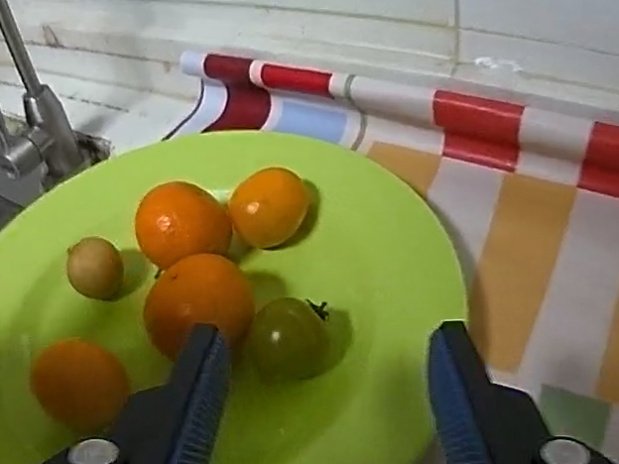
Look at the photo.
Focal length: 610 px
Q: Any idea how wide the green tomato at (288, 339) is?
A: 3.0 cm
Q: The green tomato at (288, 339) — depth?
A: 20.1 cm
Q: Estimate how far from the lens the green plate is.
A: 18.2 cm
